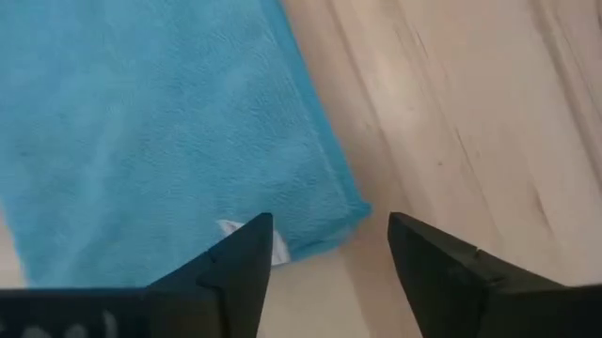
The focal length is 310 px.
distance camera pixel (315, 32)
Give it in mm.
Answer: 134 millimetres
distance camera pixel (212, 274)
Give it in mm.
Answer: 62 millimetres
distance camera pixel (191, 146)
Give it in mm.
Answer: 136 millimetres
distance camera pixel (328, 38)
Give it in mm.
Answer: 133 millimetres
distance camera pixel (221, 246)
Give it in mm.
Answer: 76 millimetres
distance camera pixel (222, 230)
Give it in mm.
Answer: 134 millimetres
